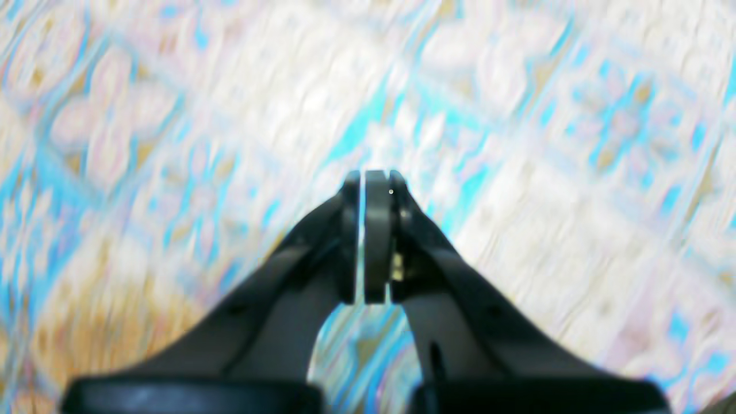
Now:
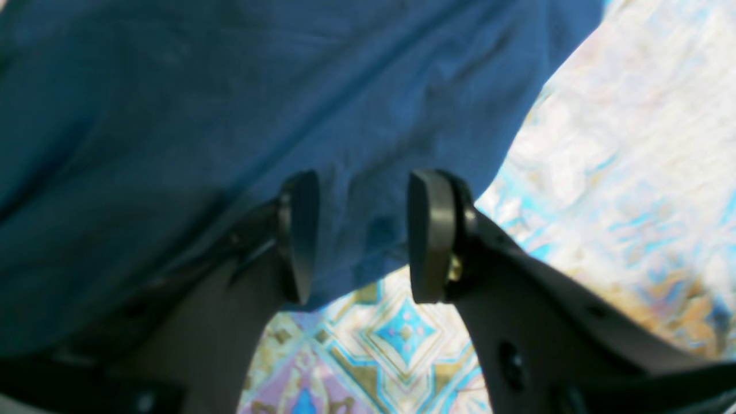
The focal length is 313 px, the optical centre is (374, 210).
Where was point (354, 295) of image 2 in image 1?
hidden
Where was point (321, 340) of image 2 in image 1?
hidden
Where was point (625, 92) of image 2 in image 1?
out of view
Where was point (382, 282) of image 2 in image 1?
hidden
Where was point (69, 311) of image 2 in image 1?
out of view
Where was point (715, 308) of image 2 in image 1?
out of view
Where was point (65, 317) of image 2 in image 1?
out of view
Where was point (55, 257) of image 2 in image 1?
out of view
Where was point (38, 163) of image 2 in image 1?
out of view
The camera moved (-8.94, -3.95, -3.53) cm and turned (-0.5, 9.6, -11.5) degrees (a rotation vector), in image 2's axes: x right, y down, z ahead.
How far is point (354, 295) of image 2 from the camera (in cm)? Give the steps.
Same point in image 1: hidden, so can't triangulate
Estimated depth ≈ 19.6 cm
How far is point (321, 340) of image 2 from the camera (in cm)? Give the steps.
Same point in image 1: hidden, so can't triangulate
Estimated depth ≈ 19.0 cm
